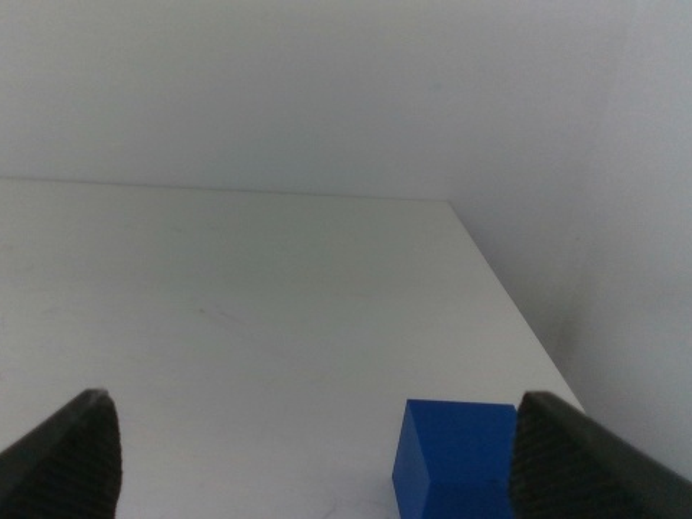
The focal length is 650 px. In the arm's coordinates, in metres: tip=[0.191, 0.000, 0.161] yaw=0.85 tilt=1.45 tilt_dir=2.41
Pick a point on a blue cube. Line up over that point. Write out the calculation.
Blue cube: at (451, 460)
Where the gripper would land: below the picture
Offset right in the picture ≈ 0.071 m
Offset up in the picture ≈ 0.108 m
Picture right, in the arm's axes = (cos(yaw), sin(yaw)) = (cos(0.85), sin(0.85)) = (0.660, 0.751)
Picture up, in the arm's axes = (-sin(yaw), cos(yaw)) = (-0.751, 0.660)
Move = offset right × picture right + offset up × picture up = 0.071 × (0.660, 0.751) + 0.108 × (-0.751, 0.660) = (-0.034, 0.125) m
Goal = tip + move = (0.191, 0.000) + (-0.034, 0.125) = (0.157, 0.125) m
Length of the move = √((-0.034)² + 0.125²) = 0.130 m
Lined up before the move (within 0.02 m)? 0.130 ≥ 0.02, so no
